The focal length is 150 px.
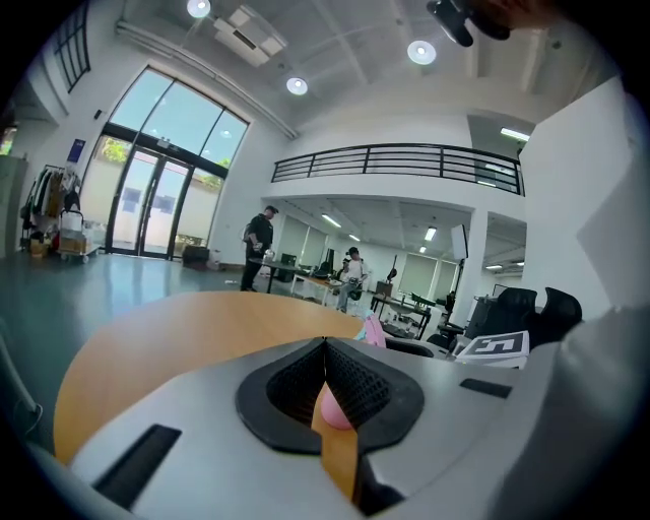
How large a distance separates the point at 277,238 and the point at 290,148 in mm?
2695

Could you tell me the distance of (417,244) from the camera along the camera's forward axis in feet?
15.339

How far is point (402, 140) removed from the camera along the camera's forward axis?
87.34 inches

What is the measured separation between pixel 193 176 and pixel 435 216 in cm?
513.3

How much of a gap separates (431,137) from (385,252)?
12.615ft

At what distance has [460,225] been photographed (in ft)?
4.077

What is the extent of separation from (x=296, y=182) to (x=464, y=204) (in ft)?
10.679

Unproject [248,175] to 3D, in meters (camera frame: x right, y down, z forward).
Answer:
(-1.959, -2.206, 3.364)

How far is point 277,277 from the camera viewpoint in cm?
488.4

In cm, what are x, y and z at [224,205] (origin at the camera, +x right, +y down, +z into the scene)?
(-239.3, -133.9, 316.1)

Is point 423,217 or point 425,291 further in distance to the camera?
point 425,291

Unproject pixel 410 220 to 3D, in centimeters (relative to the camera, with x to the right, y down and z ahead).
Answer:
(195.8, -93.7, 319.3)

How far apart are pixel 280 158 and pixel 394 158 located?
3.206 meters

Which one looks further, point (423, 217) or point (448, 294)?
point (448, 294)

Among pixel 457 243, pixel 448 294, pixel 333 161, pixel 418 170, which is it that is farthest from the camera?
pixel 448 294

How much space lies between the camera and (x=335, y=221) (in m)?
4.566

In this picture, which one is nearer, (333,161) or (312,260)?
(333,161)

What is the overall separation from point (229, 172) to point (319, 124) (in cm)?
260.4

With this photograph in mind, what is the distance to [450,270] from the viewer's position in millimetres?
4292

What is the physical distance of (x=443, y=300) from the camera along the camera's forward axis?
432.7 centimetres

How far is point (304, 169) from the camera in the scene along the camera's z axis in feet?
11.034

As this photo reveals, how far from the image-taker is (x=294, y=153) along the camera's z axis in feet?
11.907

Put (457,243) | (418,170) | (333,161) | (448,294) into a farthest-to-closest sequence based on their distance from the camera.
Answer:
(448,294)
(333,161)
(418,170)
(457,243)
